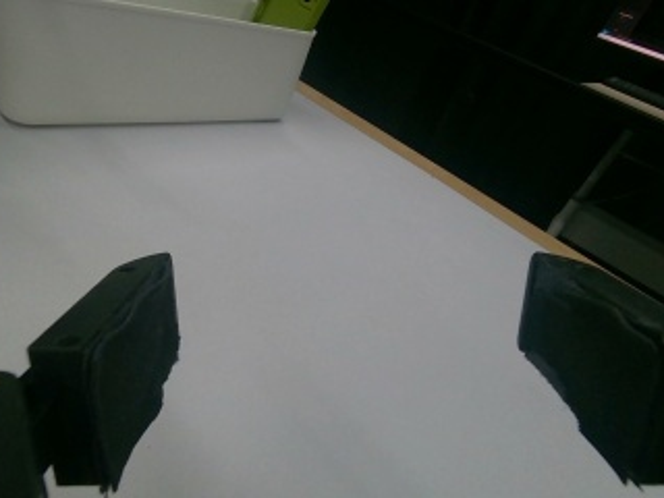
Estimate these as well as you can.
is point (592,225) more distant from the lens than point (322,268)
Yes.
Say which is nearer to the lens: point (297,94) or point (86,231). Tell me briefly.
I'd say point (86,231).
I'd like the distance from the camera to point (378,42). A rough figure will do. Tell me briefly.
Roughly 157 cm.
